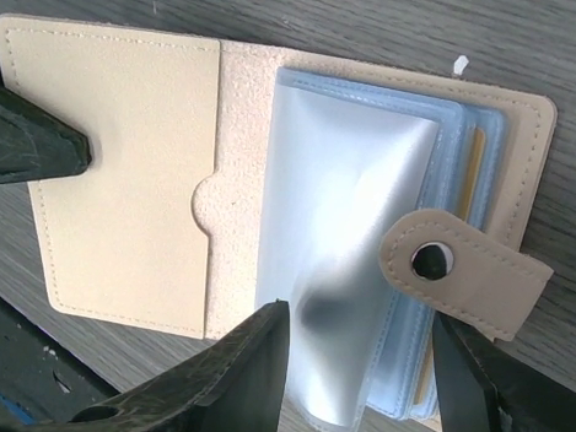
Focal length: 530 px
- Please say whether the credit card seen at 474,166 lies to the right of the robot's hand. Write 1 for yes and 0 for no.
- 1
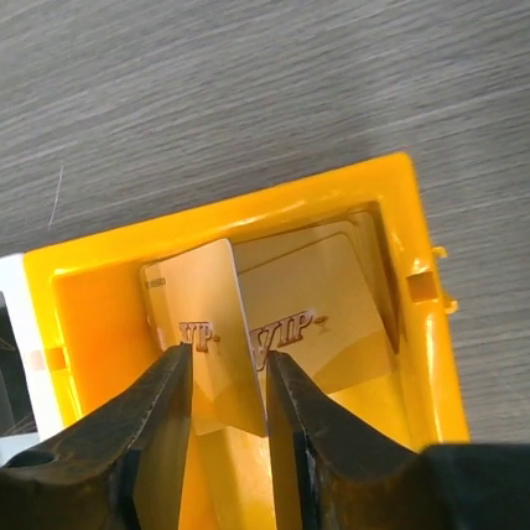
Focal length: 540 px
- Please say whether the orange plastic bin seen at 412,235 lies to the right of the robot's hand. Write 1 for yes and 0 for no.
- 1
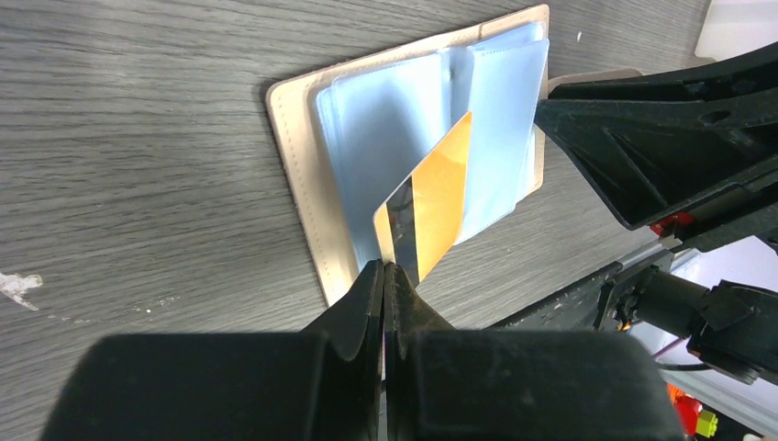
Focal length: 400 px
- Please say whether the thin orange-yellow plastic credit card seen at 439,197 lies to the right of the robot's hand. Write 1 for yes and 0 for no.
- 1
